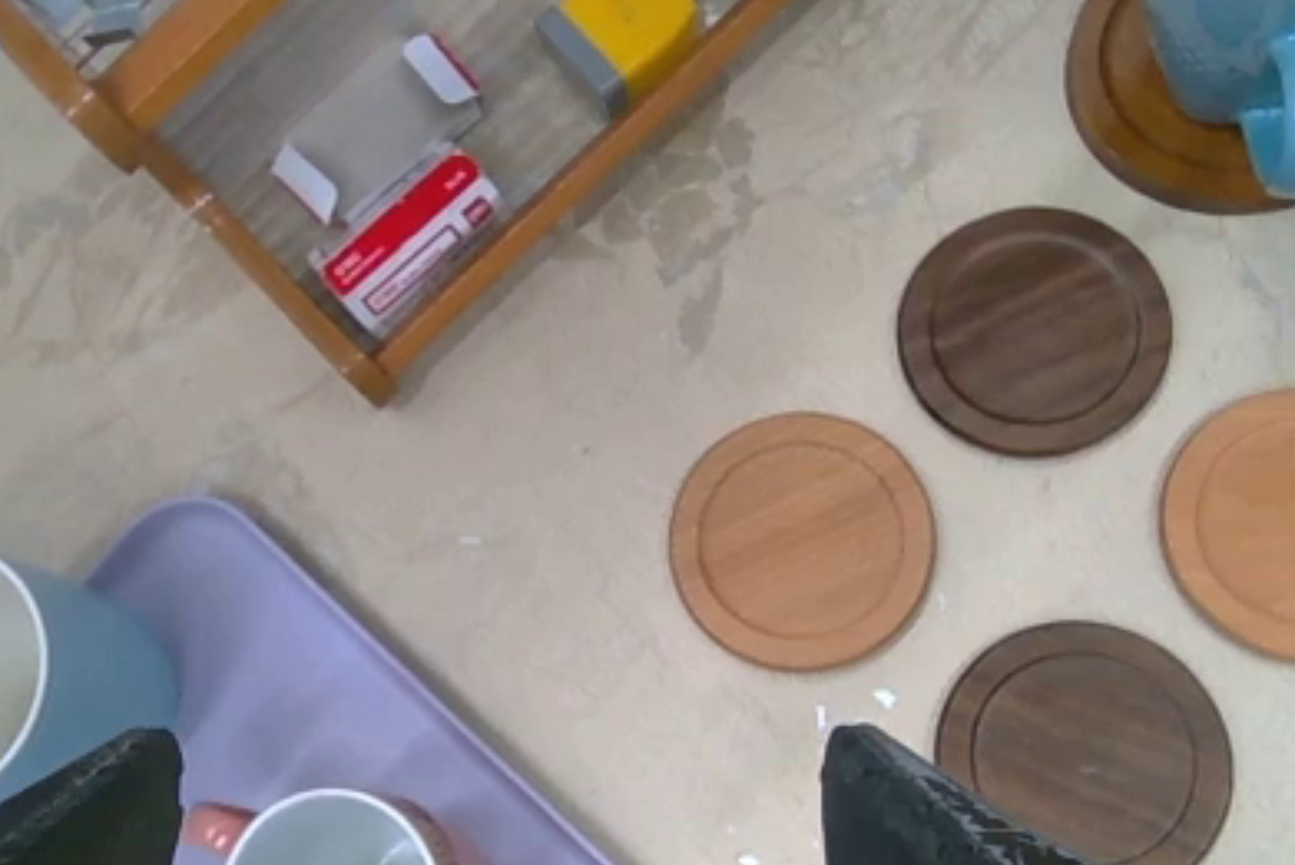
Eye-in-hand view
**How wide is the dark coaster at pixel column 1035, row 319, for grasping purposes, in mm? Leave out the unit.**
89

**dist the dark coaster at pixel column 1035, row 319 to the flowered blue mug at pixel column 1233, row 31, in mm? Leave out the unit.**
111

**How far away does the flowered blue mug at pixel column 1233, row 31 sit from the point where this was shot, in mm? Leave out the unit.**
358

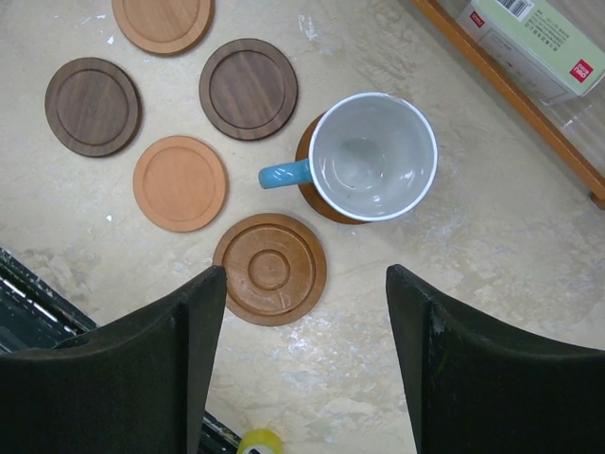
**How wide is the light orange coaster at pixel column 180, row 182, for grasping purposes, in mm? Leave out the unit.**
90

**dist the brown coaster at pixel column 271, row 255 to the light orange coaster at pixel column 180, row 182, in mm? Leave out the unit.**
111

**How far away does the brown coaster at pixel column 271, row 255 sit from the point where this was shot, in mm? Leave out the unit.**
356

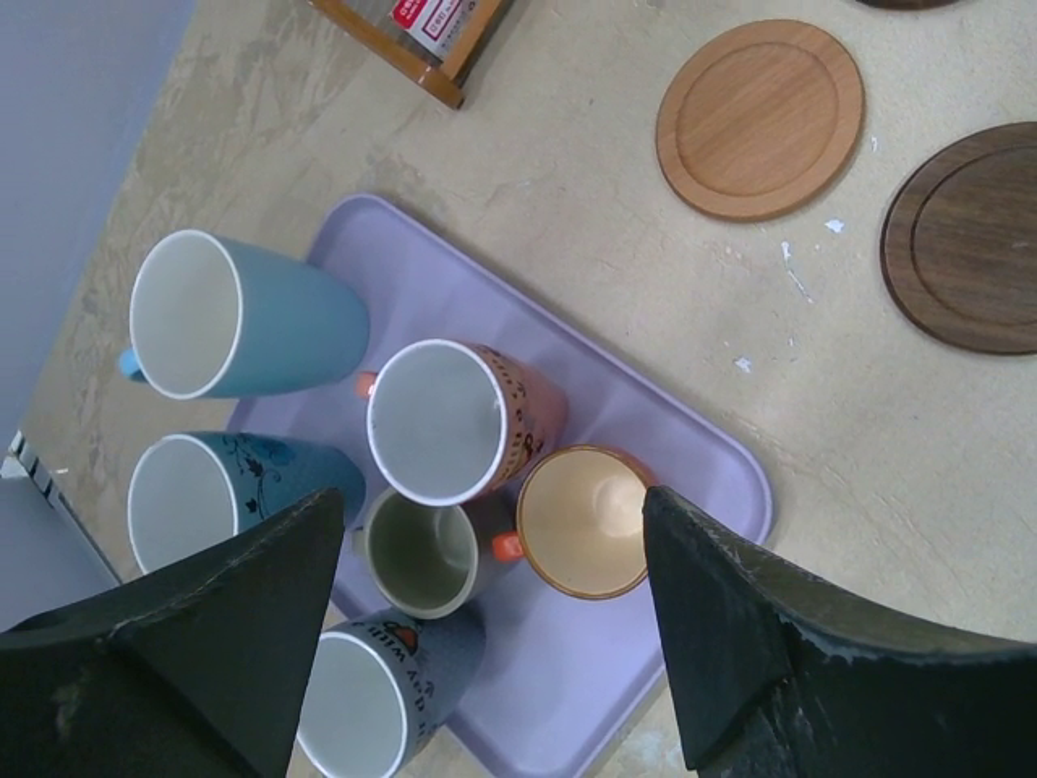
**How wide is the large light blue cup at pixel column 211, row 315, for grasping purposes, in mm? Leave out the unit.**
75

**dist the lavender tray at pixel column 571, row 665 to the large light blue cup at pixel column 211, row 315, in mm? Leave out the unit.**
270

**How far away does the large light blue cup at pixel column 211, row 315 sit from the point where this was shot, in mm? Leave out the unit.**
345

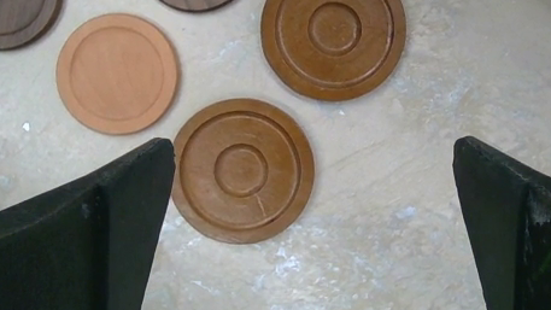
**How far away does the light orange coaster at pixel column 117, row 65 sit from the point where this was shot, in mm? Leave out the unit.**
352

